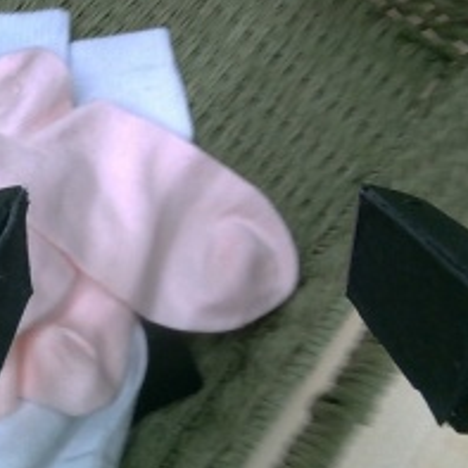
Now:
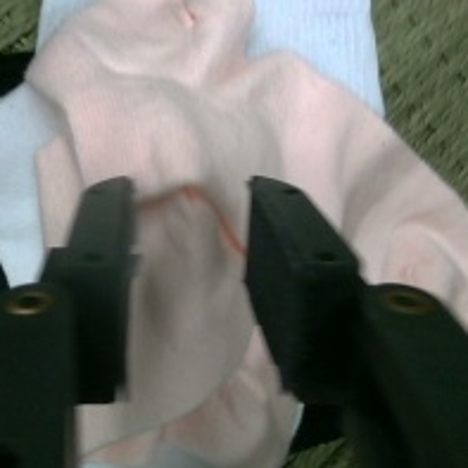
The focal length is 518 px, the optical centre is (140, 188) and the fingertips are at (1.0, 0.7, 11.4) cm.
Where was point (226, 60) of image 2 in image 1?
[46, 113]
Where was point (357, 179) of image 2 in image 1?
[170, 188]
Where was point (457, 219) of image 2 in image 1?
[260, 208]
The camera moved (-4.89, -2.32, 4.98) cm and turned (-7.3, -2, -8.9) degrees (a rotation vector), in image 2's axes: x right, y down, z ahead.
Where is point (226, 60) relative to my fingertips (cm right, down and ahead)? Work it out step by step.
Same point in image 1: (46, 113)
Lens distortion: small
Without the rotation = (46, 113) rotated by (7.3, 2, 8.9) degrees = (80, 32)
Disparity in x = 80 - 226 = -146 px
Pixels from centre = 80 - 140 = -60 px
Depth = (focal length × move right - pixels from centre × move ahead) / disparity = (518 × (-4.89) - (-60) × 4.98) / (-146) = (-2533.02 - (-298.8)) / (-146) = -2234.22 / (-146) = 15.3 cm
Right of the camera = (x - centre x) × depth / focal length = (226 - 140) × 15.3 / 518 = 2.5 cm
Down from the camera = (y - centre y) × depth / focal length = (60 - 188) × 15.3 / 518 = -3.8 cm
From the fingertips = (right, down, depth) - fingertips = (2.5, -3.8, 15.3) - (1.0, 0.7, 11.4) = (1.5, -4.5, 3.9) cm
Would the fingertips close on that exact spot? no
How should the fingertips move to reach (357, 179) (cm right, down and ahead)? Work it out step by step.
Same point in image 1: (170, 188)
Lens distortion: small
Without the rotation = (170, 188) rotated by (7.3, 2, 8.9) degrees = (193, 128)
Disparity in x = 193 - 357 = -164 px
Pixels from centre = 193 - 140 = 53 px
Depth = (focal length × move right - pixels from centre × move ahead) / disparity = (518 × (-4.89) - 53 × 4.98) / (-164) = (-2533.02 - 263.94) / (-164) = -2796.96 / (-164) = 17.1 cm
Right of the camera = (x - centre x) × depth / focal length = (357 - 140) × 17.1 / 518 = 7.2 cm
Down from the camera = (y - centre y) × depth / focal length = (179 - 188) × 17.1 / 518 = -0.3 cm
From the fingertips = (right, down, depth) - fingertips = (7.2, -0.3, 17.1) - (1.0, 0.7, 11.4) = (6.2, -1.0, 5.7) cm
Would the fingertips close on that exact spot? no
